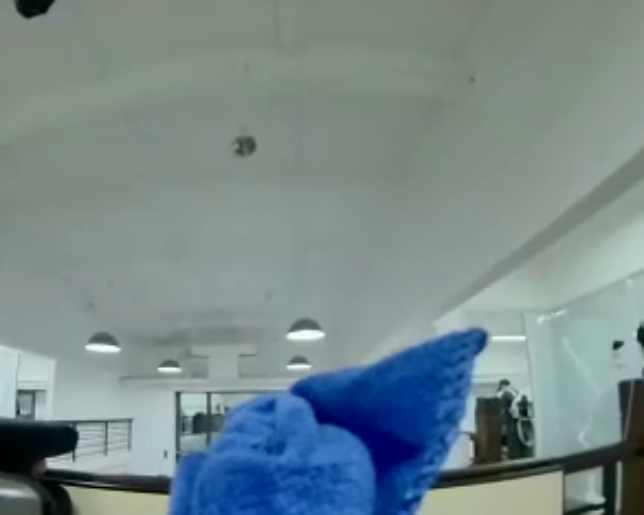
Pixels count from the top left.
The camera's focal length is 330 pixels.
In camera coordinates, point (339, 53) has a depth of 2.4 meters.
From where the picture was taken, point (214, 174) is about 3.2 meters away.
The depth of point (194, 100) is 2.5 meters.
